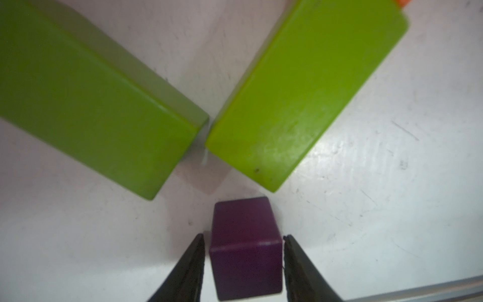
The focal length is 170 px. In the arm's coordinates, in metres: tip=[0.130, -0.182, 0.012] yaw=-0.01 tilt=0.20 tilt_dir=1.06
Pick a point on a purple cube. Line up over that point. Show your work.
Purple cube: pixel (245, 251)
Where the gripper would land: (242, 244)
Offset right in the picture ≈ -0.001 m
Offset up in the picture ≈ 0.018 m (measured in the arm's xy plane; from this camera angle, the point appears below the landing spot)
Picture right, in the arm's axes = (cos(yaw), sin(yaw)) = (cos(-0.01), sin(-0.01)) = (1.000, -0.010)
Picture up, in the arm's axes = (-sin(yaw), cos(yaw)) = (0.010, 1.000)
Move = offset right × picture right + offset up × picture up = -0.001 × (1.000, -0.010) + 0.018 × (0.010, 1.000) = (-0.001, 0.018) m
Target = tip + move = (0.130, -0.182) + (-0.001, 0.018) = (0.129, -0.164) m
Length of the move = √((-0.001)² + 0.018²) = 0.018 m
Lined up already (within 0.02 m)? 0.018 < 0.02, so yes
